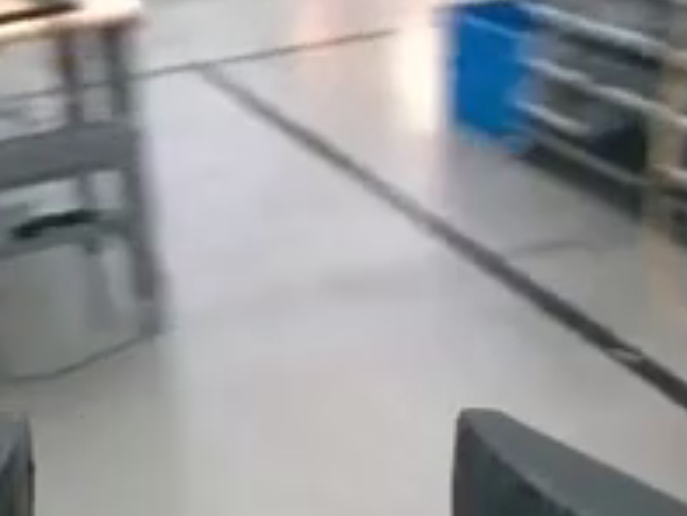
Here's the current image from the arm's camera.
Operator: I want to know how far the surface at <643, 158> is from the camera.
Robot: Estimated at 352 centimeters.
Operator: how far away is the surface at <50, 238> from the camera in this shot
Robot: The depth is 290 centimeters.
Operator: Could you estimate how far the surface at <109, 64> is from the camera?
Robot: Approximately 268 centimeters.
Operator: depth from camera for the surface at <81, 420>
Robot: The surface at <81, 420> sits about 253 centimeters away.
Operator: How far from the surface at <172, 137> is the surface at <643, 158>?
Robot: Somewhere around 175 centimeters.
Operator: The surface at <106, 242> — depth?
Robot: The camera is 330 centimeters from the surface at <106, 242>.
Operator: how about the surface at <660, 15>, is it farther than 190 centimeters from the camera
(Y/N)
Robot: Y
